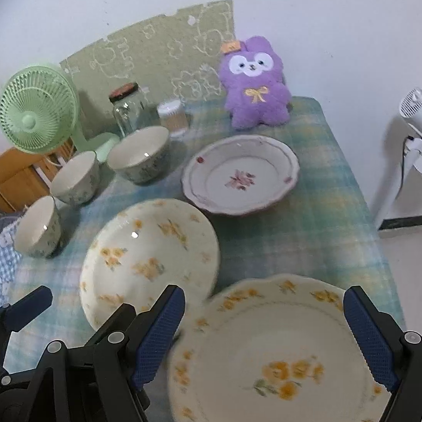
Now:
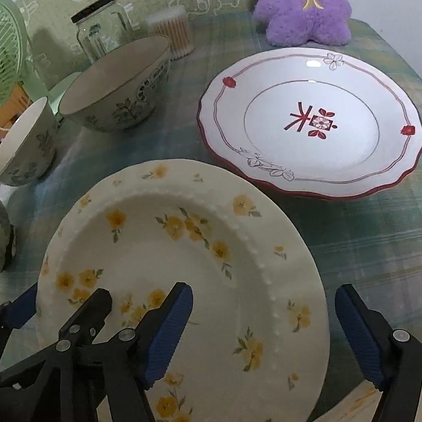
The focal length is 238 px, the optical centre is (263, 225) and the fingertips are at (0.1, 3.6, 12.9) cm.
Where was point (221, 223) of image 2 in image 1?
[184, 226]
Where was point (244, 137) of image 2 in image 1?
[203, 189]
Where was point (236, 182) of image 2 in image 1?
[192, 209]
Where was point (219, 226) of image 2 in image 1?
[184, 227]
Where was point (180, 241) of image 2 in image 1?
[167, 235]
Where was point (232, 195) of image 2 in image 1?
[190, 214]
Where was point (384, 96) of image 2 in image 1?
[284, 162]
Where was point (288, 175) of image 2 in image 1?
[216, 206]
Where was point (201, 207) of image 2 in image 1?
[178, 219]
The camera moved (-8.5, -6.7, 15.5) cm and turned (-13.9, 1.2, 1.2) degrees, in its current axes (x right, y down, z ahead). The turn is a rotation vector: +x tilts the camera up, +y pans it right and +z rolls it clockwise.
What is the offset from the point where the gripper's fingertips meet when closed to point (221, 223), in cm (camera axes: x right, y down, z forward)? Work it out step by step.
In image 1: (184, 226)
Lens distortion: small
With the camera's turn undone = (184, 226) rotated by (13.9, -1.2, -1.2) degrees = (175, 169)
Shift in y = 169 - 223 = -54 px
Pixels from centre = 169 - 225 = -56 px
Depth = (focal length * move down - pixels from centre * move ahead) / shift = (238 * (-6.7) - (-56) * 15.5) / (-54) = (-1594.6 - (-868)) / (-54) = -726.6 / (-54) = 13.5 cm
Right of the camera = (x - centre x) * depth / focal length = (221 - 263) * 13.5 / 238 = -2.4 cm
Down from the camera = (y - centre y) * depth / focal length = (223 - 225) * 13.5 / 238 = -0.1 cm
From the fingertips = (right, down, depth) - fingertips = (-2.4, -0.1, 13.5) - (0.1, 3.6, 12.9) = (-2.5, -3.7, 0.6) cm
Between the fingers? no
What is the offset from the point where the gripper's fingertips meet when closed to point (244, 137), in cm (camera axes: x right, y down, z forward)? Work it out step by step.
In image 1: (203, 189)
Lens distortion: small
With the camera's turn undone = (203, 189) rotated by (13.9, -1.2, -1.2) degrees = (192, 127)
Shift in x = 192 - 244 = -52 px
Pixels from centre = 192 - 263 = -71 px
Depth = (focal length * move right - pixels from centre * move ahead) / shift = (238 * (-8.5) - (-71) * 15.5) / (-52) = (-2023 - (-1100.5)) / (-52) = -922.5 / (-52) = 17.7 cm
Right of the camera: about -1.5 cm
Down from the camera: about -6.9 cm
From the fingertips = (right, down, depth) - fingertips = (-1.5, -6.9, 17.7) - (0.1, 3.6, 12.9) = (-1.6, -10.5, 4.8) cm
Between the fingers? no
